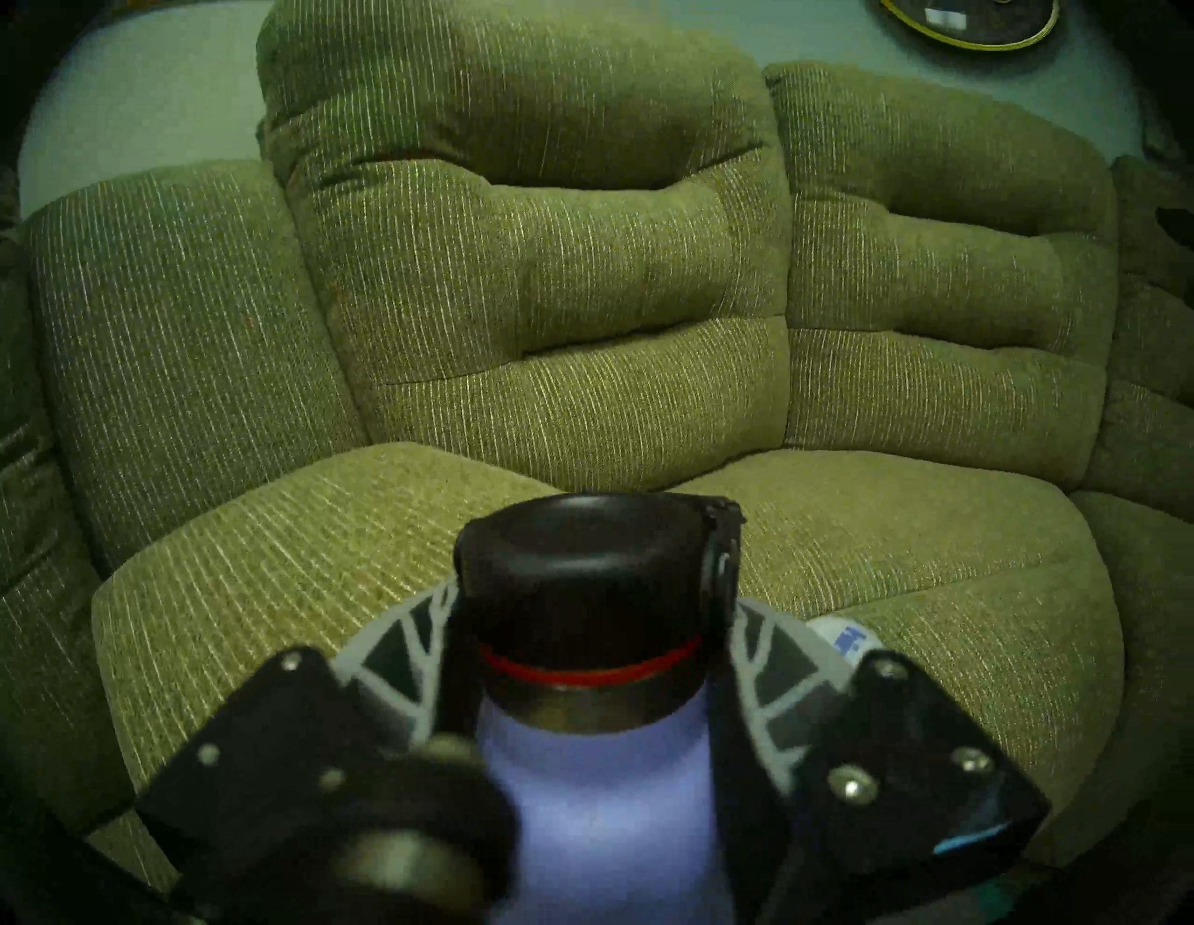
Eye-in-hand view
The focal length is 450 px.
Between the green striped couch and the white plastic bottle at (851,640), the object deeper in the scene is the green striped couch.
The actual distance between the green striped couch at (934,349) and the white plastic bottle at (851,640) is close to 741 mm.
